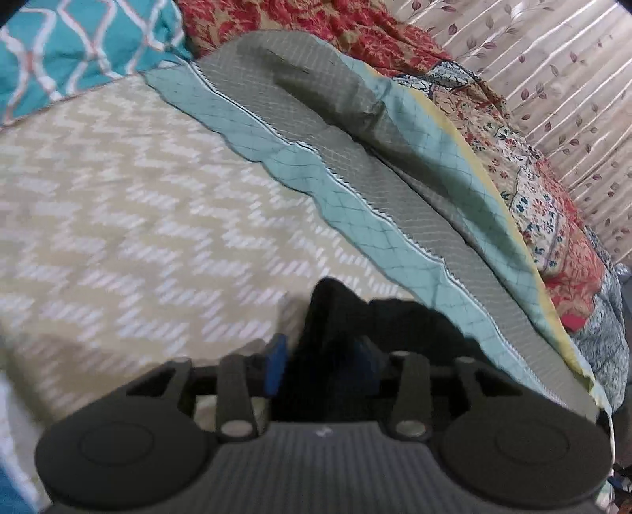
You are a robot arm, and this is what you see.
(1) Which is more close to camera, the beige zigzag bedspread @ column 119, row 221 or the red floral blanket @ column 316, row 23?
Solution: beige zigzag bedspread
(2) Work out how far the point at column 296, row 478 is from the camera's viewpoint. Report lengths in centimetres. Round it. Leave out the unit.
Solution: 5
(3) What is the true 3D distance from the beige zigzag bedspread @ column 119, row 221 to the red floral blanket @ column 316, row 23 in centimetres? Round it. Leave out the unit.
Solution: 54
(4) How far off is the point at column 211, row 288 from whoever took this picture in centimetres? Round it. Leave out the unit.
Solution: 18
